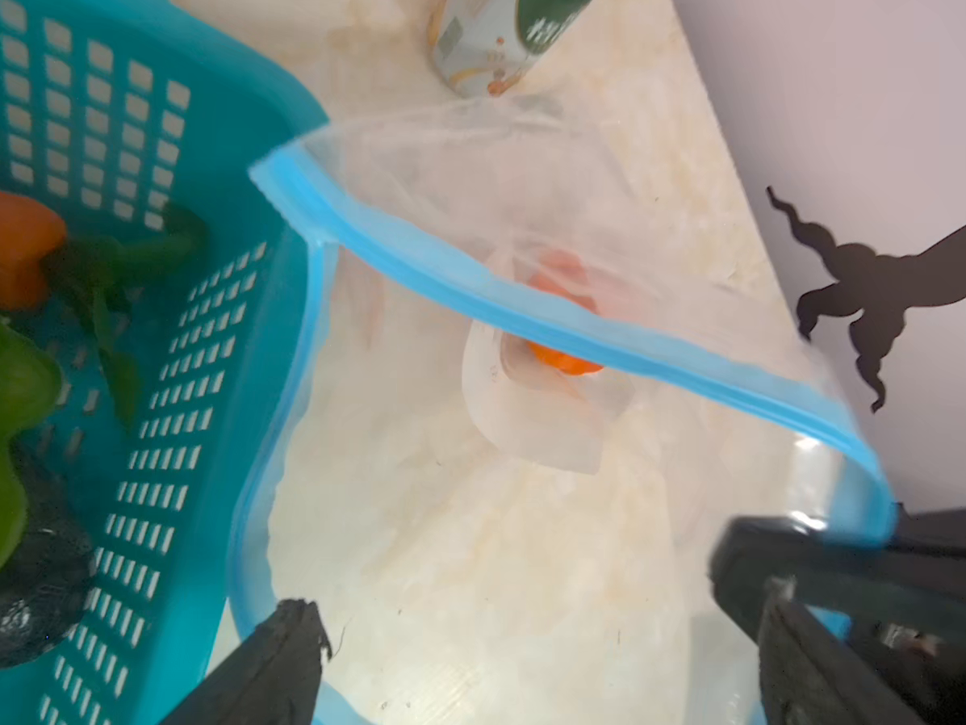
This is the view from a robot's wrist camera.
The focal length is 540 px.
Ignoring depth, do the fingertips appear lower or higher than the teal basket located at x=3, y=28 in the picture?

In the picture, the fingertips appear lower than the teal basket located at x=3, y=28.

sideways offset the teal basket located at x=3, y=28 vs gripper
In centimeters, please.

Maybe 15.3 cm to the left.

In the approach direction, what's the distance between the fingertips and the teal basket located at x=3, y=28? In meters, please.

Around 0.117 m forward.

